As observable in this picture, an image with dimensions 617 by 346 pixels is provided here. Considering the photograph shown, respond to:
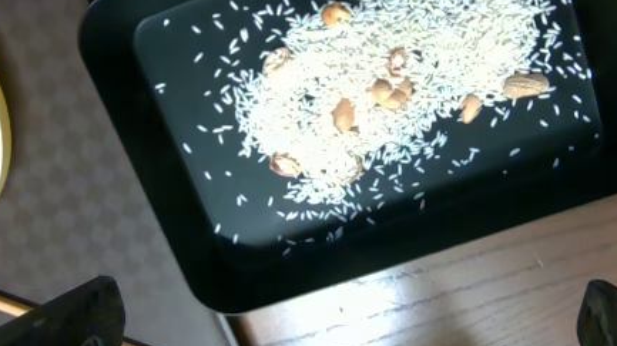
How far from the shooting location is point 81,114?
0.962ft

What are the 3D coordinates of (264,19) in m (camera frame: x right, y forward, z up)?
(-0.025, 0.268, 0.090)

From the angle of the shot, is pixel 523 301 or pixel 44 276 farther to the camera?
pixel 44 276

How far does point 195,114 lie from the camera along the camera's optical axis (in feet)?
0.941

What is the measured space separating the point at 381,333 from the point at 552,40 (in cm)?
21.8

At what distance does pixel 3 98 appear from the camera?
29.3 cm

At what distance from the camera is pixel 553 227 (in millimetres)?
288

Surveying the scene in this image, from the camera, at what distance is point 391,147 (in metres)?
0.279

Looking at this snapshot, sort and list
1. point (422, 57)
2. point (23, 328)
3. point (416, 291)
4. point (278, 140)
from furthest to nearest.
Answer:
point (416, 291) → point (278, 140) → point (422, 57) → point (23, 328)

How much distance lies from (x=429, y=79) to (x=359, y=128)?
5.1cm

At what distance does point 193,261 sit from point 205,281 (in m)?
0.014

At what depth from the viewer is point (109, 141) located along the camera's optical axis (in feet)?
0.971

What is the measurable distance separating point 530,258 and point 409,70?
0.485 ft

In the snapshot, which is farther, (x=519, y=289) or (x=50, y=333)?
(x=519, y=289)

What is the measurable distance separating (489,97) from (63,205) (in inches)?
10.87

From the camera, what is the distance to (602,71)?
25.1 centimetres

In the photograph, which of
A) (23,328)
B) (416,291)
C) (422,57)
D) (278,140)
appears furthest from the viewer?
(416,291)

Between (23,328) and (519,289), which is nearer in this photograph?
(23,328)

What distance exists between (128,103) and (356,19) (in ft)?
0.455

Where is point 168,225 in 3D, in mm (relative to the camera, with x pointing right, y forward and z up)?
(-79, 274, -30)

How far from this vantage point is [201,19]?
27.2cm

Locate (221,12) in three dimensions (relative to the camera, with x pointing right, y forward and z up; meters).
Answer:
(-0.050, 0.269, 0.094)

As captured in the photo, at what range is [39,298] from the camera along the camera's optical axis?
1.080 feet
